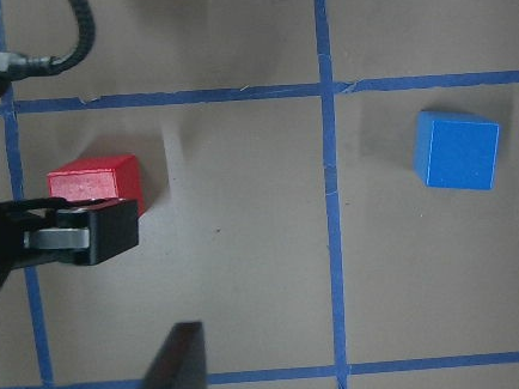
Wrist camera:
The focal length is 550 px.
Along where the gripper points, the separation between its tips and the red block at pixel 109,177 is 22.7 centimeters.
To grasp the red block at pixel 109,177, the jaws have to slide left.
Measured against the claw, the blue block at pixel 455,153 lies right.
